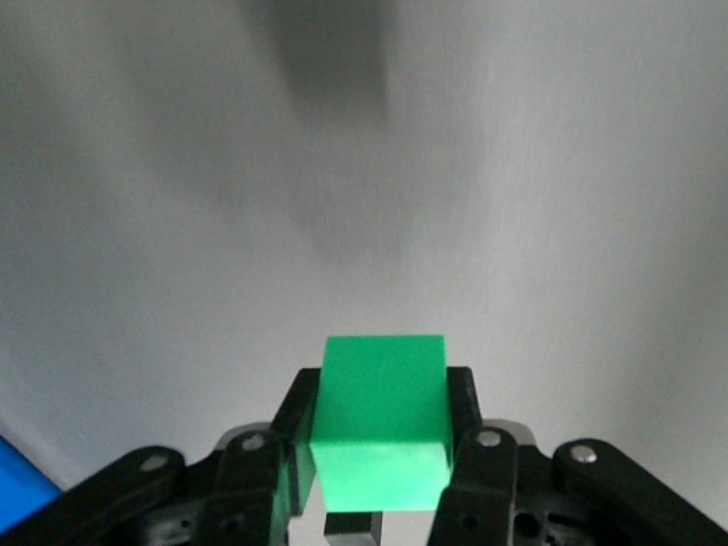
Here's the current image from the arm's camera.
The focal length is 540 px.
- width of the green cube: 3.3 centimeters
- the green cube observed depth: 12.7 centimeters
